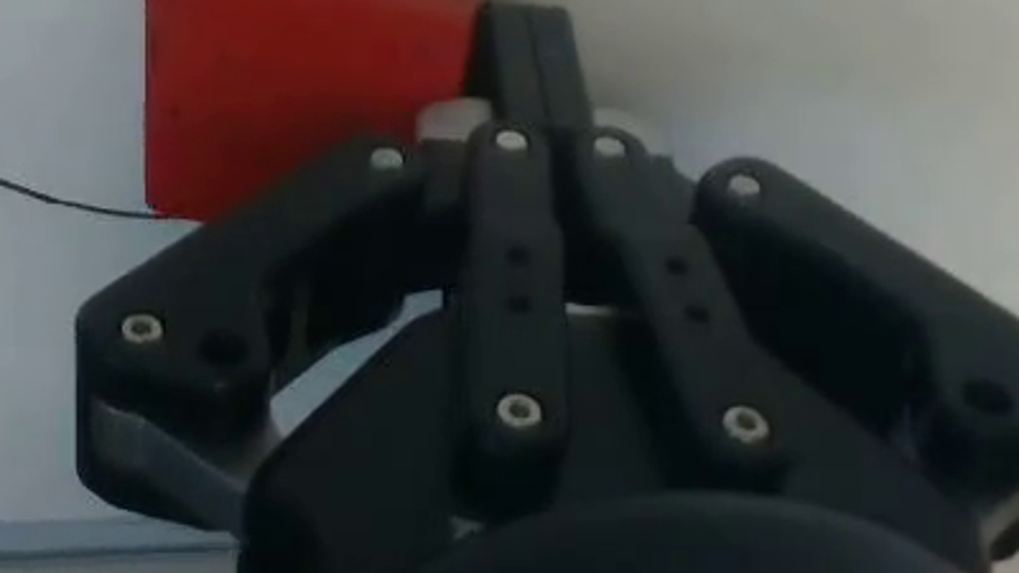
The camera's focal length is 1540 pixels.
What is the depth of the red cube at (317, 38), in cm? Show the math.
Physical size ≈ 4.8 cm
Edges: (149, 10), (465, 63)
Size in pixels = √((465 - 149)² + (63 - 10)²) = 320 px
Depth = focal length · physical size / size in pixels = 1540 · 4.8 / 320 = 23.1 cm
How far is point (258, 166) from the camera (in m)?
0.243
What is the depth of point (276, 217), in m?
0.180
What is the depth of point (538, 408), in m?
0.142
